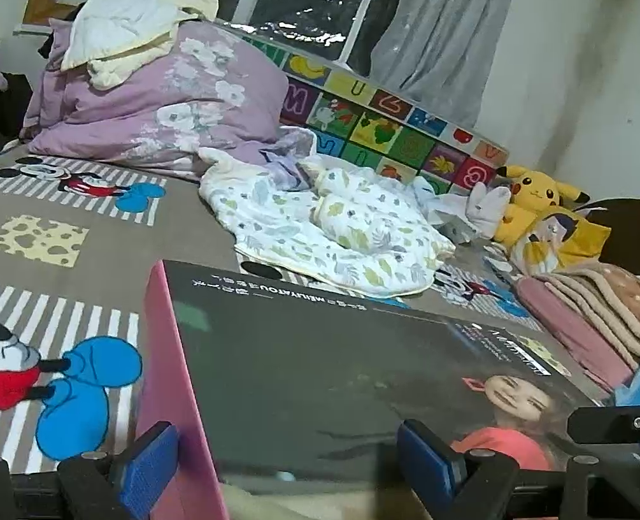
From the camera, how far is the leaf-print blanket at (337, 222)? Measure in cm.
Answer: Approximately 101.4 cm.
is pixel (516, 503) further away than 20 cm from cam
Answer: No.
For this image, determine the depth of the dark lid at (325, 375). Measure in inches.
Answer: Looks like 6.7 in.
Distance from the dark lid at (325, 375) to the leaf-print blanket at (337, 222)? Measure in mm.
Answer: Around 852 mm, point to point.
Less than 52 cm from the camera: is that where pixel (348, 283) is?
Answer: No.
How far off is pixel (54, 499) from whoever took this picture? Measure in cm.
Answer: It's about 7.9 cm away.
